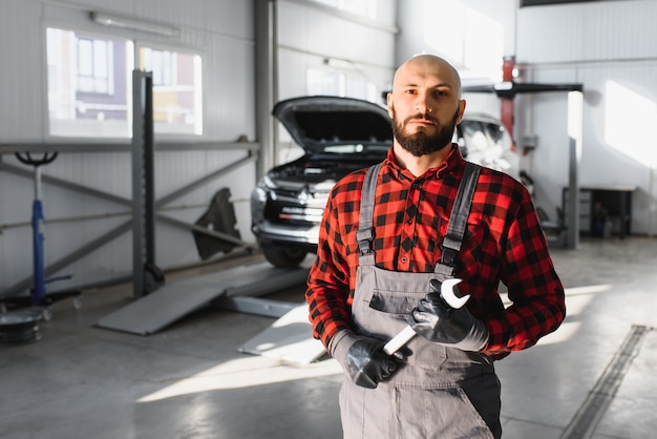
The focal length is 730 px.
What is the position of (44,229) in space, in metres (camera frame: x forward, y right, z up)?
(7.59, -2.94, -0.10)

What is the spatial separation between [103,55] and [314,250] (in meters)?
3.47

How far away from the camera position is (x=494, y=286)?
183 cm

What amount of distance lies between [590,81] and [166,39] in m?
7.81

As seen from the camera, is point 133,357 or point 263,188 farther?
point 263,188

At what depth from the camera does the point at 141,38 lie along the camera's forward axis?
8641 millimetres

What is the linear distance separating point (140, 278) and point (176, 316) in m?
1.19

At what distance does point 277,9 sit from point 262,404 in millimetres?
7540

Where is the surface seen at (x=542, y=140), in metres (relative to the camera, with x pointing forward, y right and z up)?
(13.49, 3.93, 1.46)

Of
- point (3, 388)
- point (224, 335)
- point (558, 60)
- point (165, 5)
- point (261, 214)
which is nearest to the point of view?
point (3, 388)

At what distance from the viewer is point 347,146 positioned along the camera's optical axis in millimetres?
7738

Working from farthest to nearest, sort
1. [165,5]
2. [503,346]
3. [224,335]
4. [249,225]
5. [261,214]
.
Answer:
[249,225] → [165,5] → [261,214] → [224,335] → [503,346]

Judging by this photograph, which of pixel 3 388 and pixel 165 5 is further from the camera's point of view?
pixel 165 5

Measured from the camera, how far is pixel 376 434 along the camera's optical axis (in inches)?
70.3

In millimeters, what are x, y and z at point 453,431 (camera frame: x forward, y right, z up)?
(1727, 295, -498)

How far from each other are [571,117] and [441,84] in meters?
9.87

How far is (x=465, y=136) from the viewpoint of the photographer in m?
8.54

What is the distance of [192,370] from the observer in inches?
201

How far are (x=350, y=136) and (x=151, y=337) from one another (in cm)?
302

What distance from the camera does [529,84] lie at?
12453 mm

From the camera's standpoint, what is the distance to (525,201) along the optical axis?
1793 mm

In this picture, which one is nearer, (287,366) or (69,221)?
(287,366)

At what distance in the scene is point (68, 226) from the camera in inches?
309
